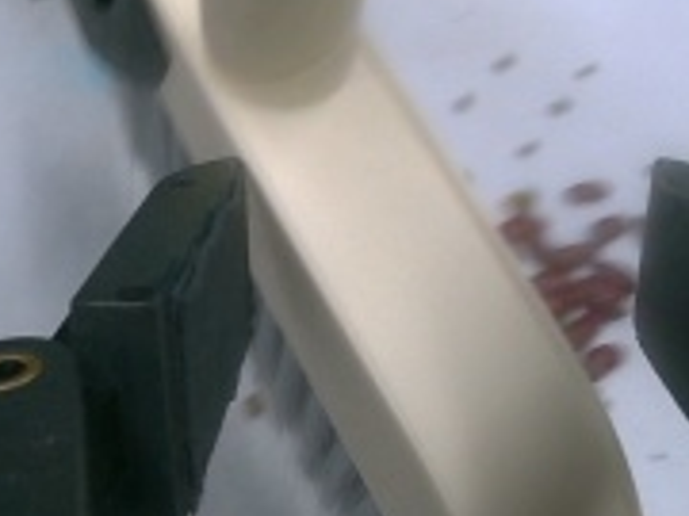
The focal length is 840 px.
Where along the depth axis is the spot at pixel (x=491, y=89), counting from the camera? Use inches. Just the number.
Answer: 11.7
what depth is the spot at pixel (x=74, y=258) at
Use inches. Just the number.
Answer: 8.9
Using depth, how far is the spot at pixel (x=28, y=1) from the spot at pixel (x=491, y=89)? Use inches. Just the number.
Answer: 6.4
